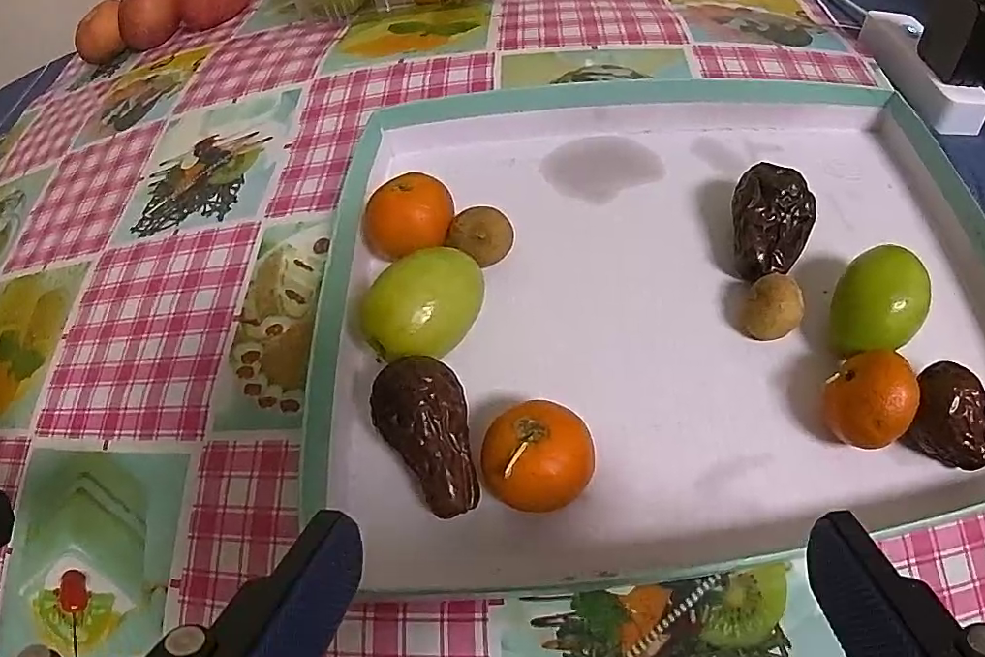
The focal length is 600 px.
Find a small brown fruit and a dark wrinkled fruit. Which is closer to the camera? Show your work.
Small brown fruit: pixel (477, 232), depth ~ 23.0 cm
Dark wrinkled fruit: pixel (418, 412), depth ~ 18.1 cm
Compare the depths: 18.1 < 23.0
Closer to the camera: dark wrinkled fruit
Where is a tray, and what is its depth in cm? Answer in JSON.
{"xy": [612, 297], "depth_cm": 23.7}
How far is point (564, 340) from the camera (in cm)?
22.7
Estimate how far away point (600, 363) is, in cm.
22.2
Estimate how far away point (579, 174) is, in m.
0.28
